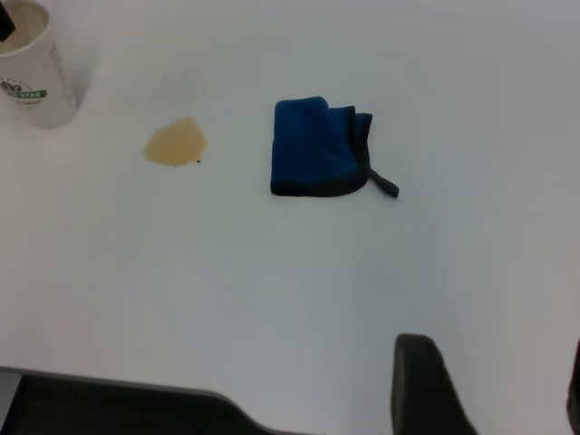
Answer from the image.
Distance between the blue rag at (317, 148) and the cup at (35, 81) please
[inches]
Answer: approx. 11.7 inches
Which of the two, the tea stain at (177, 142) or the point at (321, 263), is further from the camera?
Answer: the tea stain at (177, 142)
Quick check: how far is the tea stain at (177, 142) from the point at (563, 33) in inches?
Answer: approx. 19.6 inches
